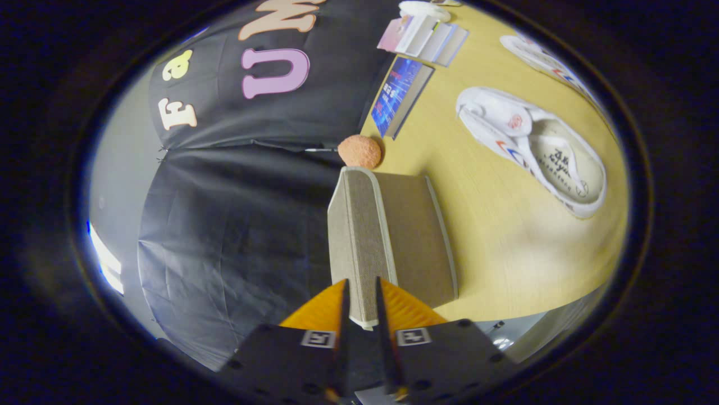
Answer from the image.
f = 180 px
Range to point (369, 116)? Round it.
66 cm
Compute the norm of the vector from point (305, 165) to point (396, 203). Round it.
68 cm
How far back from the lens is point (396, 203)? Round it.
30 cm
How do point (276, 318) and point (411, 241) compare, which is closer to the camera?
point (411, 241)
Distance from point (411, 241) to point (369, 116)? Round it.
63 cm
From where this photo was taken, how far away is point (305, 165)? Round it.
84 cm
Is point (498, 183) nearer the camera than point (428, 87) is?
yes
